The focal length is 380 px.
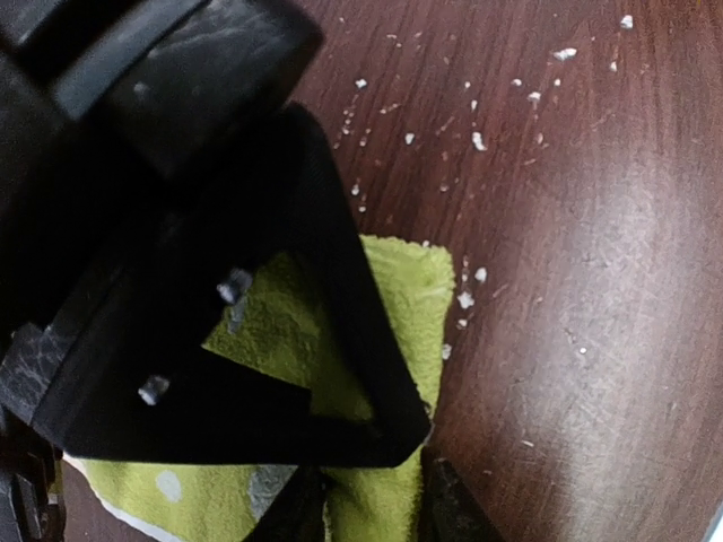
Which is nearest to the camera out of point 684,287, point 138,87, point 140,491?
point 138,87

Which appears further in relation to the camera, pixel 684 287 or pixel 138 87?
pixel 684 287

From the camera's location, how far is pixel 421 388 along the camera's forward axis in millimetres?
93

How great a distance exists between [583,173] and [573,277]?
0.101ft

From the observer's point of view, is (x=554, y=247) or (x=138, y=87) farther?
(x=554, y=247)

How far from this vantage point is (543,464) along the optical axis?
0.090 meters

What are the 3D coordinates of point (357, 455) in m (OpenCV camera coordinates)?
(-0.003, 0.038, 0.078)

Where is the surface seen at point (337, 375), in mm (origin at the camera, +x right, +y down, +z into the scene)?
(-8, 22, 86)

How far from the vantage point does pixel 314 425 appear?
2.91 inches

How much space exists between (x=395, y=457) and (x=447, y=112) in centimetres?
10.0

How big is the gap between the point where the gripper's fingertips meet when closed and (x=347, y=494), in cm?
1.0

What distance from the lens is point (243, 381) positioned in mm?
83

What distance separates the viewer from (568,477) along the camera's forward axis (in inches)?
3.44

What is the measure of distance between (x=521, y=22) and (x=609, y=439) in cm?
13.6

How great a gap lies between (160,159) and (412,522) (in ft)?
0.347

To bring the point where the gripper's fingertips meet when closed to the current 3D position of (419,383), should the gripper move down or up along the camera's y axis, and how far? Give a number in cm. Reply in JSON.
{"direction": "up", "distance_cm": 2.8}

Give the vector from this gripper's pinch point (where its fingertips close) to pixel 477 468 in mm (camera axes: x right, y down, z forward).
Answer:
(29, -1, 2)

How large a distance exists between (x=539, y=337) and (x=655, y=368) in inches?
1.45

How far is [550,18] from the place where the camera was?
10.1 centimetres

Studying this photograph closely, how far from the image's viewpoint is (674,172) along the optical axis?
86 millimetres

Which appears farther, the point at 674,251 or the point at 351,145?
the point at 351,145

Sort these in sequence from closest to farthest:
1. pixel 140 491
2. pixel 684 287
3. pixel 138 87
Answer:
pixel 138 87 → pixel 684 287 → pixel 140 491

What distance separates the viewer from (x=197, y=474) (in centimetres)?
11.0

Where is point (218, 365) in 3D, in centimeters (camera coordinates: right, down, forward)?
(-3.6, 1.9, 8.3)

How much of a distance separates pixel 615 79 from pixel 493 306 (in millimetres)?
85

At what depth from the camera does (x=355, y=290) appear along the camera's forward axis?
6.2cm

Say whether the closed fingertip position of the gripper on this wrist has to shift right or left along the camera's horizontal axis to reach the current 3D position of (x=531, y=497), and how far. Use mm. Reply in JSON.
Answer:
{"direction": "right", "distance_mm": 44}
